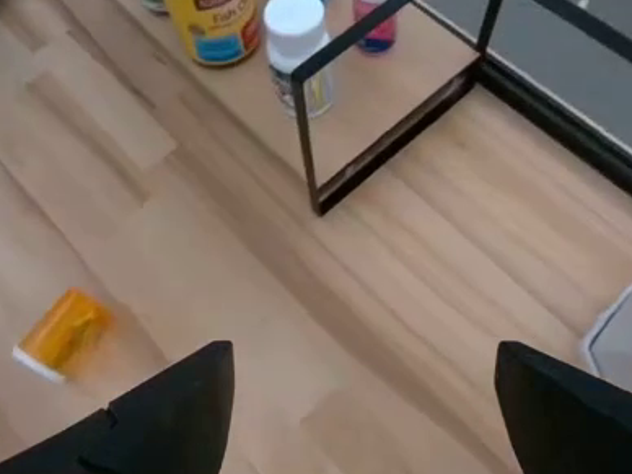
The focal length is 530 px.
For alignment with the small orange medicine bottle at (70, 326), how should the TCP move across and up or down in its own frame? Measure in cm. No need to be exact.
left 21 centimetres, then down 13 centimetres
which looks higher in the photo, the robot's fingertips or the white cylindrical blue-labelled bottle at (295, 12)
the white cylindrical blue-labelled bottle at (295, 12)
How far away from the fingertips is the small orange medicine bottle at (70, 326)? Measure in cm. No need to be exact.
37 centimetres
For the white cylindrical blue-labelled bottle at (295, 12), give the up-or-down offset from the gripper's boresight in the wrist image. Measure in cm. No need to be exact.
up 10 centimetres
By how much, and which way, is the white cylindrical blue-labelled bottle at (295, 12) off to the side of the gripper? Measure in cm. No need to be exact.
left 3 centimetres
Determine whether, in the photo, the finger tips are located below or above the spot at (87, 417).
above
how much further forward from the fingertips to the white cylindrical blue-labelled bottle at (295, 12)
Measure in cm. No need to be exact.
32 centimetres
